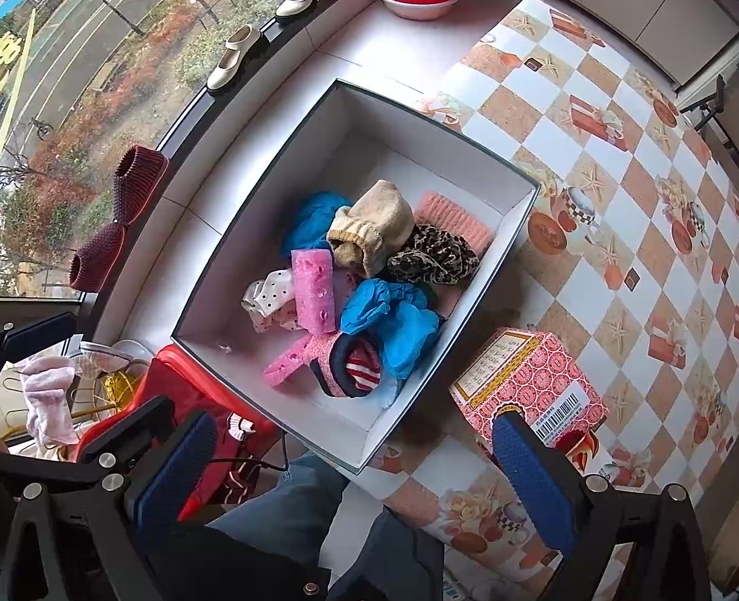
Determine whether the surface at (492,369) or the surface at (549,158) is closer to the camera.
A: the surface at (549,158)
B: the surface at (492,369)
B
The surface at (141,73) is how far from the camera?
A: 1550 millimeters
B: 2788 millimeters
A
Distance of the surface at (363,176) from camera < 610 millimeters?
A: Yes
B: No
A
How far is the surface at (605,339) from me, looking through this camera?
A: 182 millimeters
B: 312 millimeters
B
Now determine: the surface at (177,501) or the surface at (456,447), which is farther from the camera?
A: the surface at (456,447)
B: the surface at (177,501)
A
